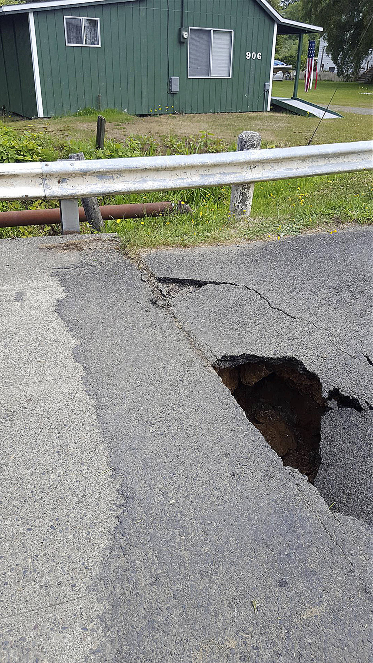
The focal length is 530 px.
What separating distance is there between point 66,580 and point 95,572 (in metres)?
0.10

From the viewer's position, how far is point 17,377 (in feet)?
9.87

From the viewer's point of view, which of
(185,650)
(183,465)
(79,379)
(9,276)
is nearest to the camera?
(185,650)

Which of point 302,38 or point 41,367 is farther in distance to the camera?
point 302,38

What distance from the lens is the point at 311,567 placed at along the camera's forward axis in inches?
77.5

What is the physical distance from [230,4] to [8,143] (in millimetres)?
14232

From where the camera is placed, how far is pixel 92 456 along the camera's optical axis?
2436 mm

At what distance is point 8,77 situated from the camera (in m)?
18.9

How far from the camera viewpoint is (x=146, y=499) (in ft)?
7.27

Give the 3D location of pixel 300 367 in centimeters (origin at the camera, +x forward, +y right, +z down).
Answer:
(331, 71, 23)

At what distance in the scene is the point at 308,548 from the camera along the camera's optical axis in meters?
2.04

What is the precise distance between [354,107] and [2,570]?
26711 mm

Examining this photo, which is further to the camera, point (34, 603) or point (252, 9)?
point (252, 9)

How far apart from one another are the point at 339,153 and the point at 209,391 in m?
4.27

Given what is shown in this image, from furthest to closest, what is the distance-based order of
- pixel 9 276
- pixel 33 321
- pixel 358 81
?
pixel 358 81
pixel 9 276
pixel 33 321

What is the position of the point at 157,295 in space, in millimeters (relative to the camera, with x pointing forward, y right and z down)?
(4121, -224, -280)

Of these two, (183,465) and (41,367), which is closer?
(183,465)

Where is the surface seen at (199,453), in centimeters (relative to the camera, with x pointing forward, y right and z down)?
(248, 6, 57)

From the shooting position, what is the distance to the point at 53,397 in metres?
2.84

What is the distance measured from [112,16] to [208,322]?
16.8 meters

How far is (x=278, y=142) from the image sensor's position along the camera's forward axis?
530 inches

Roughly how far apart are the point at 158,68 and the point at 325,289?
1677 cm

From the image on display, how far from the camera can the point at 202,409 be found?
2.79 meters
